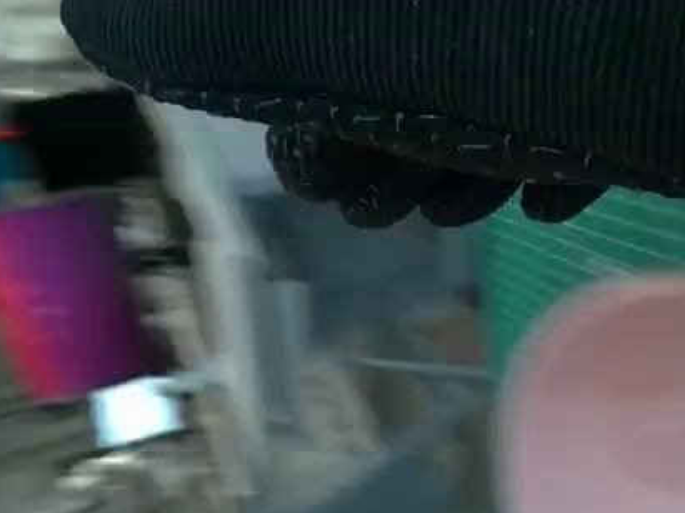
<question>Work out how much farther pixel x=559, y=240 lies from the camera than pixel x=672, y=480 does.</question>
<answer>That's about 23.9 centimetres.</answer>
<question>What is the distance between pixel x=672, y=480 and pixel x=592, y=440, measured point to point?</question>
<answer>My estimate is 2.9 centimetres.</answer>
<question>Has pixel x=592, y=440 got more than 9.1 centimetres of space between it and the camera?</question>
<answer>Yes</answer>
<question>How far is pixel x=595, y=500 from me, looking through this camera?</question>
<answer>Estimated at 22.6 centimetres.</answer>
